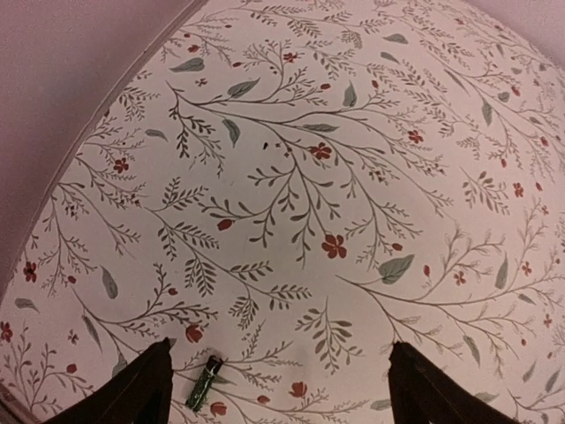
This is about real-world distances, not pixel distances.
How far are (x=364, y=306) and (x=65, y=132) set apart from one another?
30.4 cm

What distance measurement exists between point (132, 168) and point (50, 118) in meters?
0.11

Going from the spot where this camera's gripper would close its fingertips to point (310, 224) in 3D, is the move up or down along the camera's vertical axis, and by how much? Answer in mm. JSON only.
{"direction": "up", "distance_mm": 40}

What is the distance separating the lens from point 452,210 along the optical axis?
0.741ft

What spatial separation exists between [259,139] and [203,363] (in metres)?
0.17

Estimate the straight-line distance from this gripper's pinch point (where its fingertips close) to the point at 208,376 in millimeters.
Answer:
109

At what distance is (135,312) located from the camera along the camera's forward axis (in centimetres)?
18.9

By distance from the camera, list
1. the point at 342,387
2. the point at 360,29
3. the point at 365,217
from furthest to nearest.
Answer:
the point at 360,29 → the point at 365,217 → the point at 342,387

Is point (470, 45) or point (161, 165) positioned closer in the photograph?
point (161, 165)

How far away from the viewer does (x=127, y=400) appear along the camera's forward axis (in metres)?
0.06

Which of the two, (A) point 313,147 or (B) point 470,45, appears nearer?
(A) point 313,147

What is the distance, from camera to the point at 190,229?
0.21 m

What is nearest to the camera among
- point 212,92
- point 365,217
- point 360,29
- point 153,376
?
point 153,376

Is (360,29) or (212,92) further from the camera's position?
(360,29)

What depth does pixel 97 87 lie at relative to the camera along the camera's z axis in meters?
0.26

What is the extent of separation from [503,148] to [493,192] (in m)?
0.06

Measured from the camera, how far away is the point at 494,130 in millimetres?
257

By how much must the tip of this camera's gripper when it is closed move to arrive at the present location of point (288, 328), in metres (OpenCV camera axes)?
(0.005, 0.029, 0.099)

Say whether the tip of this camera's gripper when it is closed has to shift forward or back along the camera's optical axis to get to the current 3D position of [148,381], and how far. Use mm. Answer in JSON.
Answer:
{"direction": "back", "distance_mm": 20}

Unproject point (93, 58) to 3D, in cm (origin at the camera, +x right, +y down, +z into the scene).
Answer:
(-19.4, -15.5, 24.5)

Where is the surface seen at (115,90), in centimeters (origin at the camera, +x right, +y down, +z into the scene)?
(-16.2, -11.6, 25.1)

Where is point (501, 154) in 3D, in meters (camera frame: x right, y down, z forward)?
(0.227, -0.056, 0.249)

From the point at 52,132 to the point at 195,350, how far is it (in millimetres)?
238

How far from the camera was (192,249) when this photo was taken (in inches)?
8.07

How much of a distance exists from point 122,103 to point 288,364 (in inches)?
10.14

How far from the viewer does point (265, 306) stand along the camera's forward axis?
196mm

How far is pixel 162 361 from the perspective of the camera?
0.09 m
